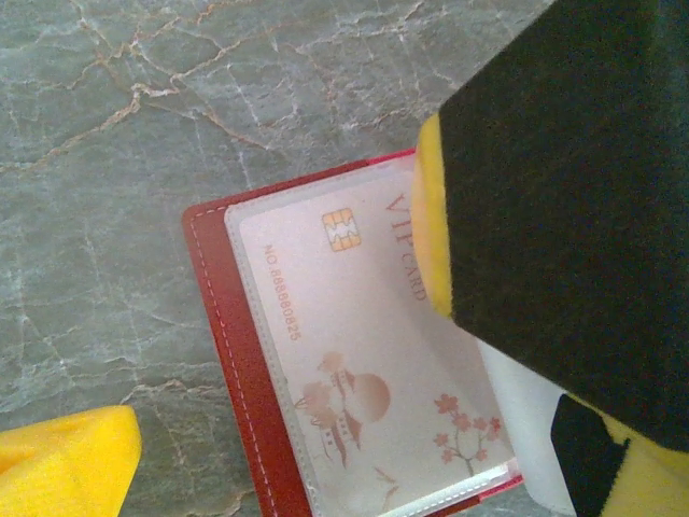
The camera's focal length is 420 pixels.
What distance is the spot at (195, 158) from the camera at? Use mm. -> ~131 millimeters.
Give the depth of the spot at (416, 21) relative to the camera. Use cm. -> ~14.3 centimeters.
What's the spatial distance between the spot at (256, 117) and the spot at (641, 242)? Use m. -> ~0.114 meters.
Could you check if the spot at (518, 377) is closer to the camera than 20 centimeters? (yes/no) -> Yes.
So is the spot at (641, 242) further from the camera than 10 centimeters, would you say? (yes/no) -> No.
